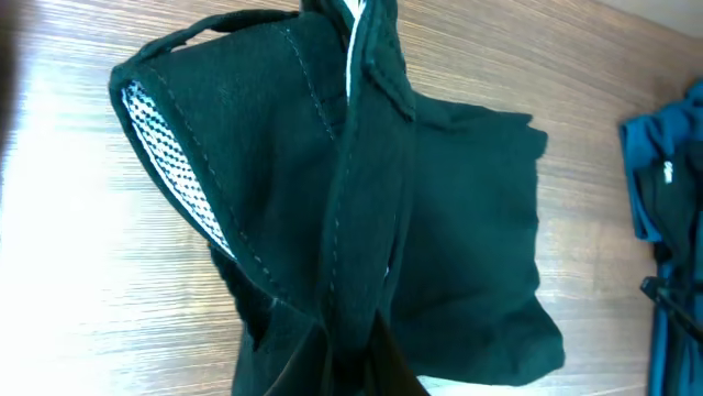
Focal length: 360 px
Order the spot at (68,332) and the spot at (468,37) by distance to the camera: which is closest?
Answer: the spot at (68,332)
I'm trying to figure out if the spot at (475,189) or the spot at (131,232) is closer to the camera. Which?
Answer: the spot at (131,232)
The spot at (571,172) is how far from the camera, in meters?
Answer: 0.434 metres
